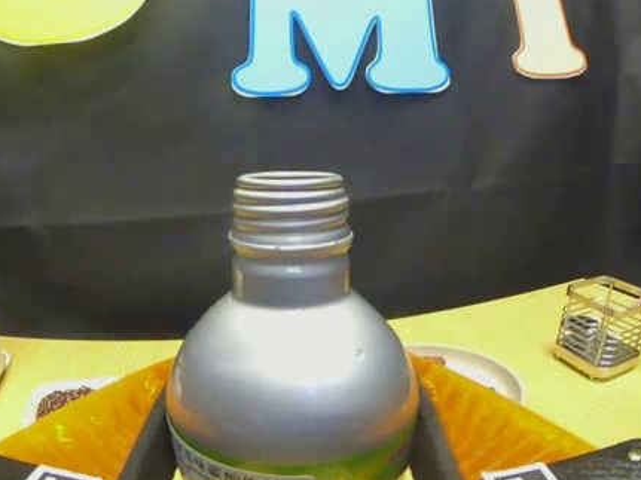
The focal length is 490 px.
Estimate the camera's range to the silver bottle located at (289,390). 9.8cm.
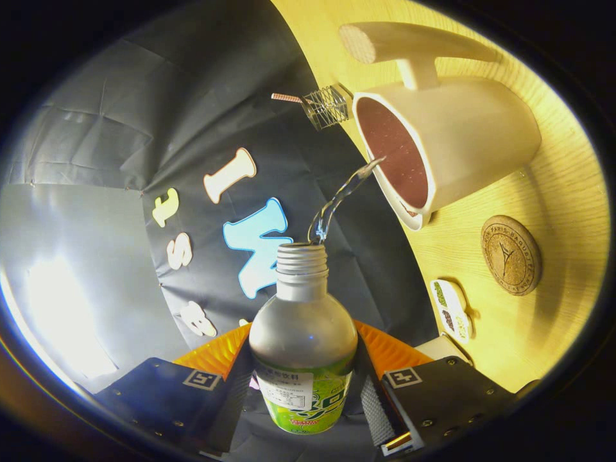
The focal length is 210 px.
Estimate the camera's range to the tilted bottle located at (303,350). 8.6cm.
